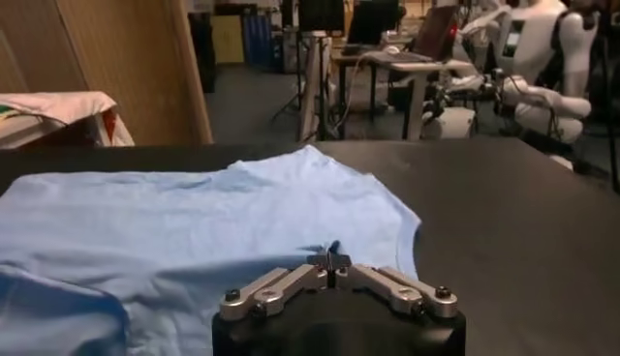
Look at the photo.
Along the camera's viewing axis, pixel (468, 183) is 46 cm out.
The real-world distance between pixel (220, 171) and pixel (79, 254) is approximately 21 cm.
The real-world distance between pixel (123, 166) and pixel (468, 183) is approximately 56 cm.
Out of pixel (220, 171) and pixel (251, 20), the one further from the camera is pixel (251, 20).
